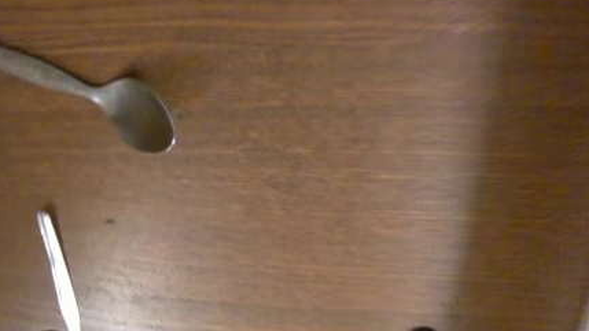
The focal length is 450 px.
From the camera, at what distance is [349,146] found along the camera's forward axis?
193 mm

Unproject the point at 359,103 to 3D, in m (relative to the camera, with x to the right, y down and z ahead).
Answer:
(0.025, -0.025, 0.187)

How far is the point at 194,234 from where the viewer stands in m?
0.21

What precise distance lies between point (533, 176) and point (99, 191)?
0.630 feet

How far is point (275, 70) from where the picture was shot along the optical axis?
18.3 cm

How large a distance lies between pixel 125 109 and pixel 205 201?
0.06 metres

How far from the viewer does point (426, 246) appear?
0.21 metres

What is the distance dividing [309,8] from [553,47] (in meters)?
0.09

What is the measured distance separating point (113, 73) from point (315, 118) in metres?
0.09

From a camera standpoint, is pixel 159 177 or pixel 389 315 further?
pixel 389 315

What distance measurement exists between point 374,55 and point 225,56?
0.191 ft

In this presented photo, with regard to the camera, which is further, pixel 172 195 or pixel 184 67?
pixel 172 195

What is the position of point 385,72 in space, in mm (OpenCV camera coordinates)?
(34, -36, 182)

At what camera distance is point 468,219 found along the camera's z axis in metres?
0.20

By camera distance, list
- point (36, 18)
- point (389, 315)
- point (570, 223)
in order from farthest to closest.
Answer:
point (389, 315) > point (570, 223) > point (36, 18)

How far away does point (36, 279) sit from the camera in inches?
9.01

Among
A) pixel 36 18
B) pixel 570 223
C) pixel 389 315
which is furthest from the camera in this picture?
pixel 389 315

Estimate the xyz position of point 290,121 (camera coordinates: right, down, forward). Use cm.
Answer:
(-0.2, -1.8, 19.0)

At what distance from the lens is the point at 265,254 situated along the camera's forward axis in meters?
0.21

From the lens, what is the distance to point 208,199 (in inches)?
8.09

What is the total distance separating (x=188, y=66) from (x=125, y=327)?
0.15 metres

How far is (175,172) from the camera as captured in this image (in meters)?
0.20

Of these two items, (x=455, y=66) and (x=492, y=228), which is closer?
(x=455, y=66)
